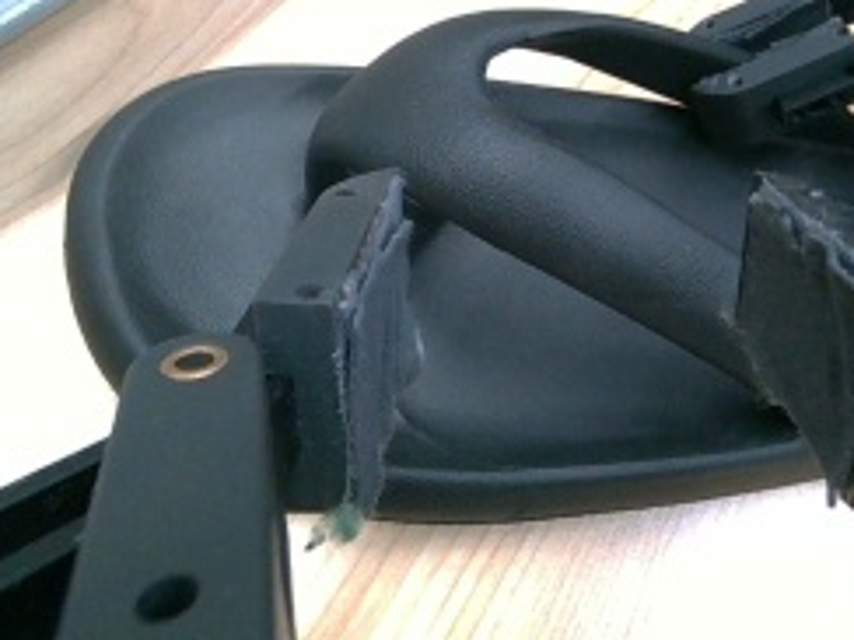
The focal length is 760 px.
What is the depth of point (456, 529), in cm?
17.5
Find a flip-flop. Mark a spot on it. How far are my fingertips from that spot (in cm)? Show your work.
Where the fingertips would meet: at (565, 270), depth ≈ 11.4 cm
Flip-flop: at (568, 417), depth ≈ 17.9 cm
Forward = object depth − fingertip depth = 17.9 − 11.4 = 6.5 cm
Right of the fingertips ≈ 0.6 cm
Down from the fingertips ≈ 3.9 cm
Straight-line distance = √(forward² + right² + down²) = √(6.5² + 0.6² + 3.9²) = 7.6 cm
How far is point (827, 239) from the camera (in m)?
0.088
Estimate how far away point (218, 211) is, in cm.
18.3
